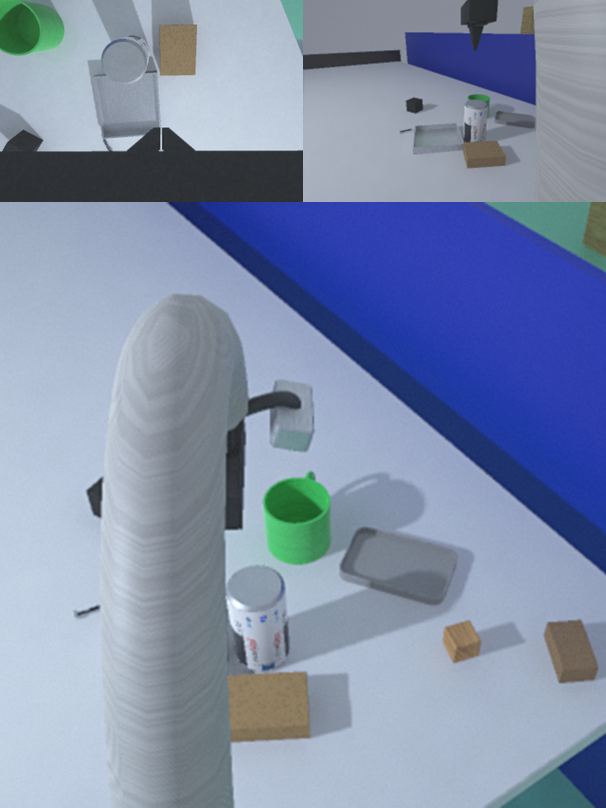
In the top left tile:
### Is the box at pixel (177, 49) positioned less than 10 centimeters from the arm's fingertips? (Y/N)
N

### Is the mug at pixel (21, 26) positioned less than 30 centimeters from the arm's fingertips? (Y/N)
N

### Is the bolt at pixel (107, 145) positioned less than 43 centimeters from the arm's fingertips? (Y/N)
Y

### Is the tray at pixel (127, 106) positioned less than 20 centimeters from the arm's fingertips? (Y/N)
N

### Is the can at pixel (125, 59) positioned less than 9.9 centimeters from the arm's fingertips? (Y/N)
N

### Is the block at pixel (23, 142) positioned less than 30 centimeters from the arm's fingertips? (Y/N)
N

